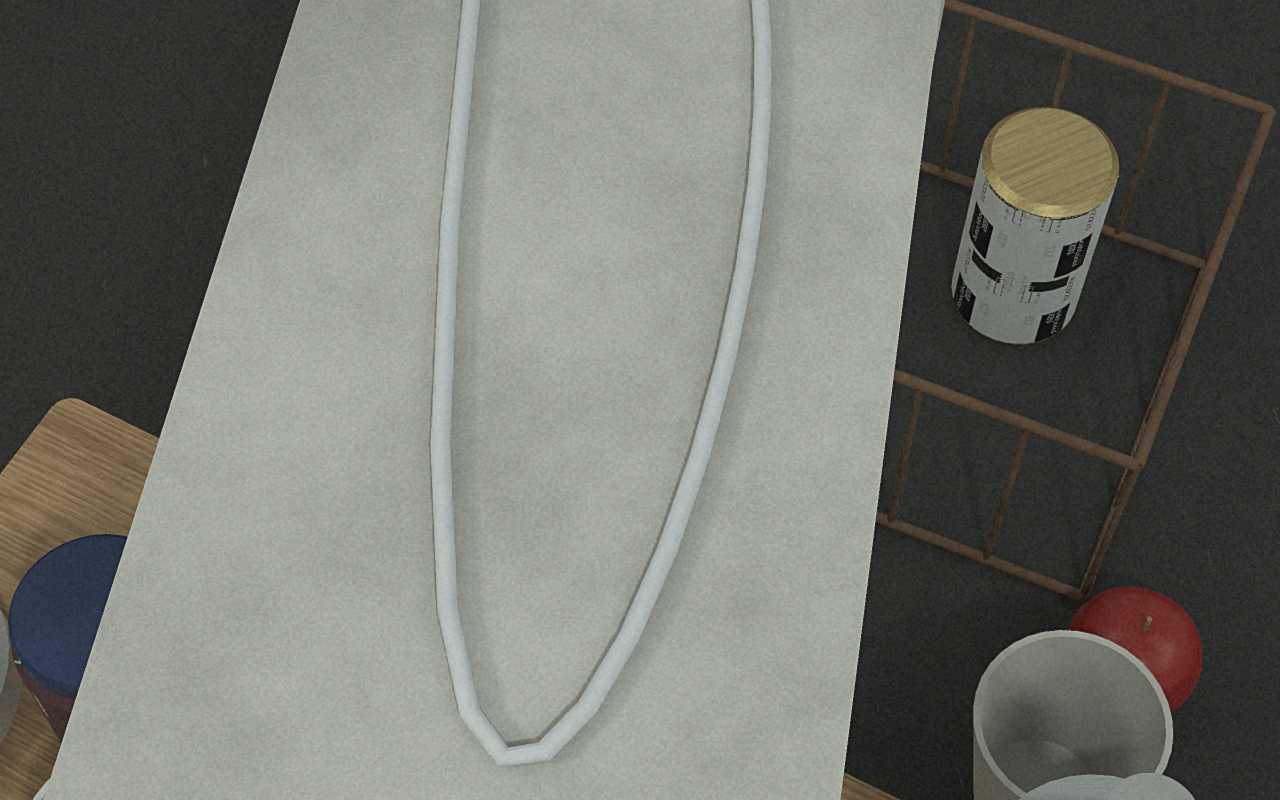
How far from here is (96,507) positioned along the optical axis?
1079 mm

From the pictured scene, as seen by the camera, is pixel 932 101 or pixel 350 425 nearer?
pixel 350 425

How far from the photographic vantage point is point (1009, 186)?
103.2 cm

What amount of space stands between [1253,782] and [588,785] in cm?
66.1

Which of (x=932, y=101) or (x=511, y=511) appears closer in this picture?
(x=511, y=511)

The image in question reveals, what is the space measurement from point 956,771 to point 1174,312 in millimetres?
288

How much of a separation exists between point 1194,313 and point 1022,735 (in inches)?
8.31

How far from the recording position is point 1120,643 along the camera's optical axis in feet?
3.23

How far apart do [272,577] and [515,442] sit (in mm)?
59

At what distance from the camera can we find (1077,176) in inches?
40.74

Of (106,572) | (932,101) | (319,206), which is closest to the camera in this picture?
(319,206)

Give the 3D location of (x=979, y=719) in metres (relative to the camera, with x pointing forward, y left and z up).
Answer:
(0.926, -0.145, -0.137)

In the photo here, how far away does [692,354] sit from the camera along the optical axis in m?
0.48

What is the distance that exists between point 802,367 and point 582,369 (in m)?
0.05

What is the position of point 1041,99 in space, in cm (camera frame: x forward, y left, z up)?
(121.2, -22.5, 16.8)

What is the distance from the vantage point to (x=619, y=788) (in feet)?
1.40

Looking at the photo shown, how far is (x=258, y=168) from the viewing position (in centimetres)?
50.3

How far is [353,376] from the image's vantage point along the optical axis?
47.4cm

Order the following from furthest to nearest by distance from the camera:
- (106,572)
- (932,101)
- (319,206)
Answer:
(932,101) > (106,572) > (319,206)

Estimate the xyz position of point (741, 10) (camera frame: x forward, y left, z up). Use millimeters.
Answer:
(527, -25, 95)

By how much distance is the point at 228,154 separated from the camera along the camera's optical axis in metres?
1.19

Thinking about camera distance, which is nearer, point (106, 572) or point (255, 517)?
point (255, 517)

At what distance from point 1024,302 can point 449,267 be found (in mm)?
652
